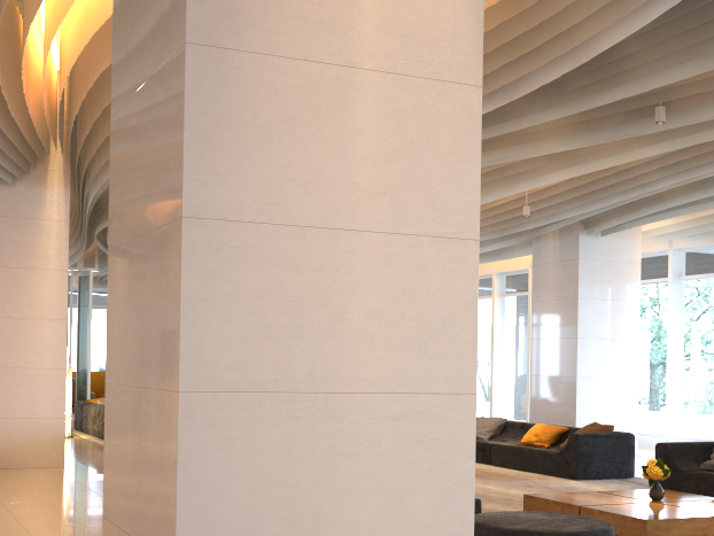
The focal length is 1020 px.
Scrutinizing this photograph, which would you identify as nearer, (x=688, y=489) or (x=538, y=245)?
(x=688, y=489)

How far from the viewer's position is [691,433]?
1749 cm

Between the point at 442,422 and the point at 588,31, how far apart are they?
392cm

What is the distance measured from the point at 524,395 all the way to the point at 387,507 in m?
18.5

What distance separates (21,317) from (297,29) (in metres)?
9.62

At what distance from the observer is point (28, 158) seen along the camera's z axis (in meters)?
12.2

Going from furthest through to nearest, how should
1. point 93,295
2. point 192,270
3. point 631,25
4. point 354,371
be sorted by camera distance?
point 93,295, point 631,25, point 354,371, point 192,270

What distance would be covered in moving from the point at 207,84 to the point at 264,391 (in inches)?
44.7

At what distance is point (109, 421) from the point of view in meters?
4.59

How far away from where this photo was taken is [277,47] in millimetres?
3865

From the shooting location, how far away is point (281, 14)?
388 cm

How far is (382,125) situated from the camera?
159 inches

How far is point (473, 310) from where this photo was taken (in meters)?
4.15

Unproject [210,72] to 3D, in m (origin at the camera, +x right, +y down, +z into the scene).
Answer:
(-0.53, -0.70, 3.74)

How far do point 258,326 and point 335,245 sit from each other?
44cm

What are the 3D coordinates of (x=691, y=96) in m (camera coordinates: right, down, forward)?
(2.81, -1.42, 8.85)

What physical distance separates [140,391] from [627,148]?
25.1 ft

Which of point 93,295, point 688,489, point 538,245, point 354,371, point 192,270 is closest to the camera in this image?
point 192,270

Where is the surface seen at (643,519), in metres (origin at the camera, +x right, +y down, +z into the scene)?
(2.18, 1.92, 7.71)

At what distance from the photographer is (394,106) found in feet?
13.3

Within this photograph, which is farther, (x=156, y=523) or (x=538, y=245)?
(x=538, y=245)

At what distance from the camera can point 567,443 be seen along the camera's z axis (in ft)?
41.1

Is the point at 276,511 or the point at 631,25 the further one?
the point at 631,25
